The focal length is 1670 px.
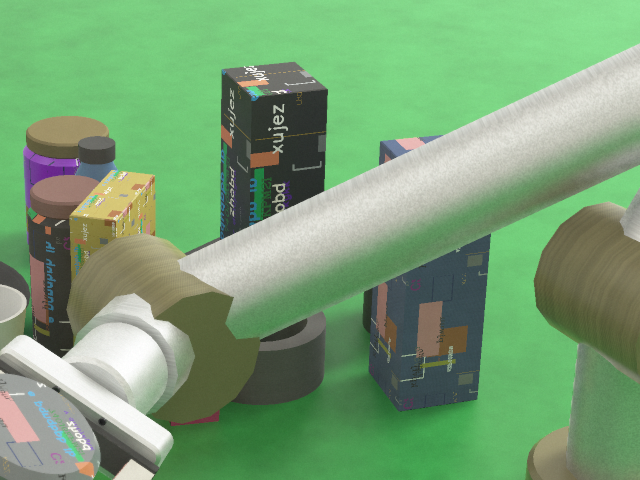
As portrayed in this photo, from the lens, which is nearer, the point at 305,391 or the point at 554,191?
the point at 554,191

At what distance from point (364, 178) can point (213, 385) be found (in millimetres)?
174

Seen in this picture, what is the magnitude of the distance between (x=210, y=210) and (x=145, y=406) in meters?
0.612

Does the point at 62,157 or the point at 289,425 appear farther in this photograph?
the point at 62,157

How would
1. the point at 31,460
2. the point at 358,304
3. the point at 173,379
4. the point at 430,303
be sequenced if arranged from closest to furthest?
the point at 31,460 < the point at 173,379 < the point at 430,303 < the point at 358,304

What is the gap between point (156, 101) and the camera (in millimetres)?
1932

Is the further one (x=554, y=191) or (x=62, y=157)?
(x=62, y=157)

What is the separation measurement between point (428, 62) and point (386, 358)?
0.839m

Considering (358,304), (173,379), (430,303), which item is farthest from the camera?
(358,304)

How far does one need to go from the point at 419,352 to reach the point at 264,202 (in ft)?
0.610

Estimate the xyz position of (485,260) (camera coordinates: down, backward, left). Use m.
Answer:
(0.016, -1.276, -0.126)

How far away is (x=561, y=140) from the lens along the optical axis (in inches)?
42.92

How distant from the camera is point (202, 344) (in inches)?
44.06

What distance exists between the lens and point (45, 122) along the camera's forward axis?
1.535 metres

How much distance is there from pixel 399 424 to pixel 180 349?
0.257 metres

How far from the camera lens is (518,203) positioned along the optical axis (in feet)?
3.629

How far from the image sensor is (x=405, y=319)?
4.177 feet

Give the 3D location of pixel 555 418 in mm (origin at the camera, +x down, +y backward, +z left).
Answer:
(139, -1306, -184)

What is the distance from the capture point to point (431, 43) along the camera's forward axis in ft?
7.097

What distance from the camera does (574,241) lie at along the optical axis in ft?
3.675

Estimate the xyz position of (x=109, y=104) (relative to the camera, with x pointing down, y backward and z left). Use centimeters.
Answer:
(-15.5, -191.7, 24.1)

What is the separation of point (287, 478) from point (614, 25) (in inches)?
47.98

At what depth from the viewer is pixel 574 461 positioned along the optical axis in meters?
1.163
